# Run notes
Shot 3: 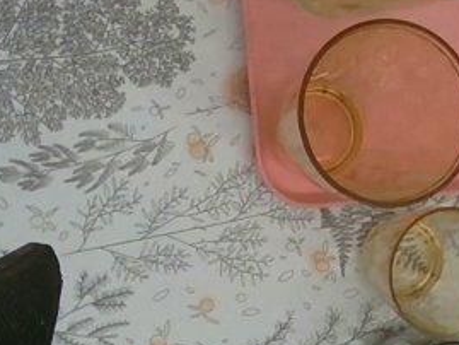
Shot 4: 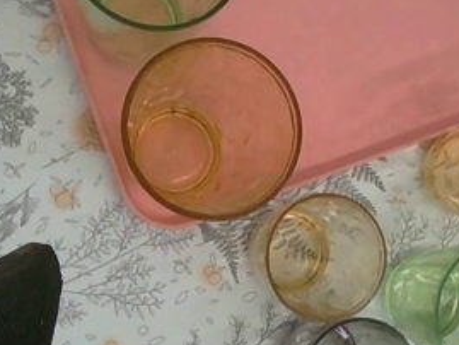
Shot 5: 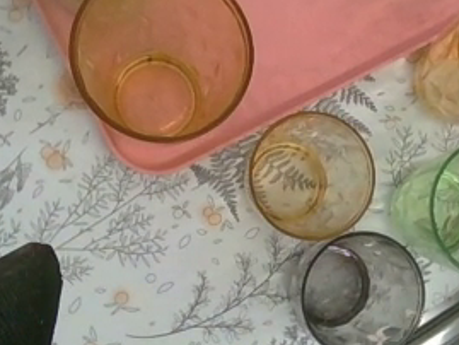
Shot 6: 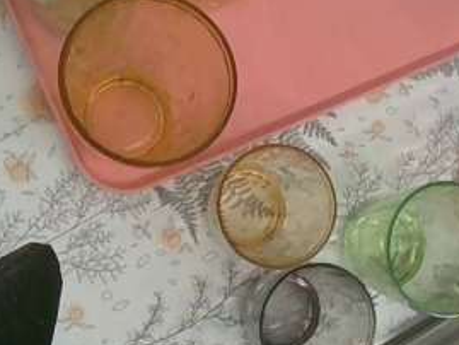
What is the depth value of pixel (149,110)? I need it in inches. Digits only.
17.5
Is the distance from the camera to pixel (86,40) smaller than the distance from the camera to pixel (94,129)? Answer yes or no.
Yes.
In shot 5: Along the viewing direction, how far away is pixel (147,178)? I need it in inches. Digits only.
17.4
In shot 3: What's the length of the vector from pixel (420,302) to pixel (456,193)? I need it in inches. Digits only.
3.0
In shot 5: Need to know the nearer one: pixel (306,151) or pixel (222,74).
pixel (222,74)
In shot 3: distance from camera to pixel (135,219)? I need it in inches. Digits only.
16.5
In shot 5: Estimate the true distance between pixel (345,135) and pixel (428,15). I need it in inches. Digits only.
5.7
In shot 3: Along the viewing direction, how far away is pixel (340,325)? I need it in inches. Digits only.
17.1
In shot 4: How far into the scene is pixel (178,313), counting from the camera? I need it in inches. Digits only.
17.1
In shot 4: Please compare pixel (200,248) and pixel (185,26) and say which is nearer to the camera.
pixel (185,26)
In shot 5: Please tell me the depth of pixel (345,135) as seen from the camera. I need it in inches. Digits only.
15.4
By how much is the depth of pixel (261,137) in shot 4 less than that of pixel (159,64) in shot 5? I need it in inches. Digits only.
3.0
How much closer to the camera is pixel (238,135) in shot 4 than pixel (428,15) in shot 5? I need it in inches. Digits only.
2.9
